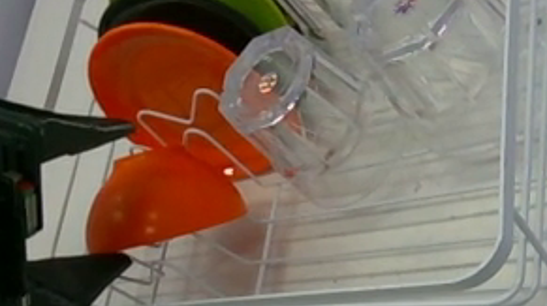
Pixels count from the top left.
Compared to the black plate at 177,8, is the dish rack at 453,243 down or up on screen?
Down.
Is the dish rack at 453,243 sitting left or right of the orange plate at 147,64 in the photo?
Right.
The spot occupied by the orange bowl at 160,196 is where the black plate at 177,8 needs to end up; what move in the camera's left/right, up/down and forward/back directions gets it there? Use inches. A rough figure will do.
0 inches left / 5 inches down / 1 inch back.
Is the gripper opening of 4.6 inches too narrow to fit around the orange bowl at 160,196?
No.
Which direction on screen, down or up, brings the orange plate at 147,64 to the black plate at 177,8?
Up.
